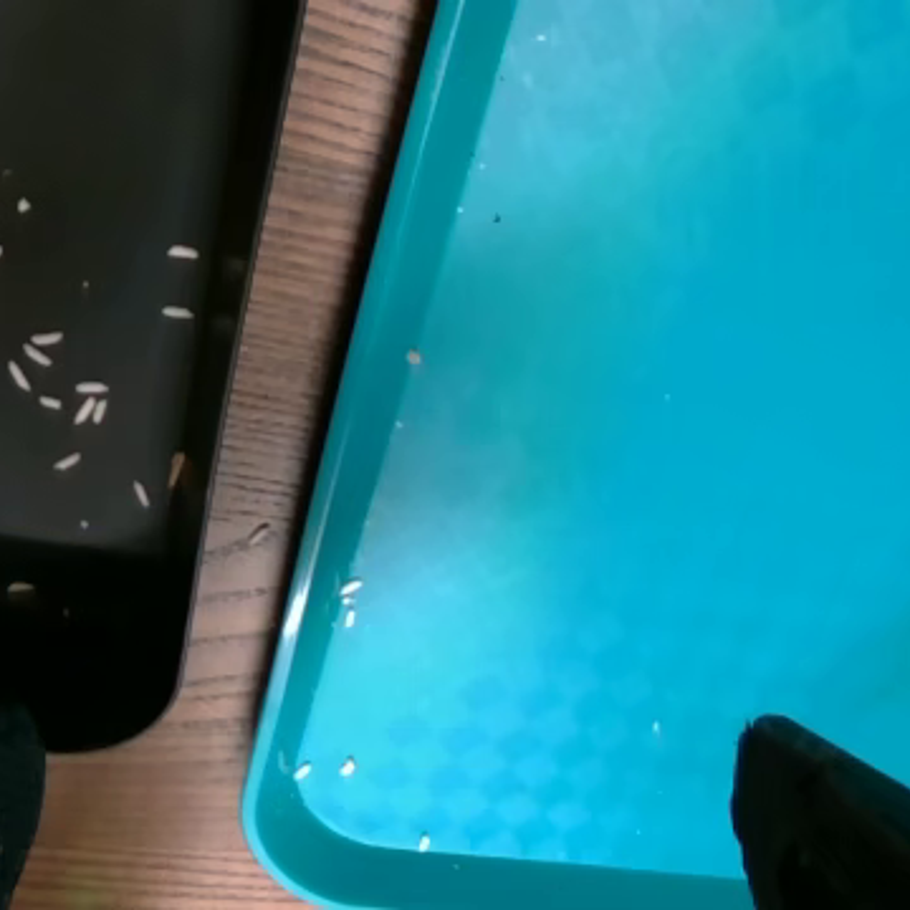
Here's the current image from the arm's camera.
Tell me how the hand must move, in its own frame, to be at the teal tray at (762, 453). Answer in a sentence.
In the end effector's own frame, reaching the teal tray at (762, 453) takes a move of 9.7 centimetres to the right, 2.1 centimetres down and 12.1 centimetres forward.
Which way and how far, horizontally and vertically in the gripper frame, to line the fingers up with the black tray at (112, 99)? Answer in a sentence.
The alignment correction needed for the black tray at (112, 99) in the gripper's own frame is 5.5 centimetres to the left and 6.5 centimetres up.
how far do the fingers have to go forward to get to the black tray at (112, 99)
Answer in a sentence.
Along the tool axis, the black tray at (112, 99) sits beyond the tool tip by 10.6 centimetres.
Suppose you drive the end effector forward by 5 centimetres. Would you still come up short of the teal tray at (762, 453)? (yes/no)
Yes
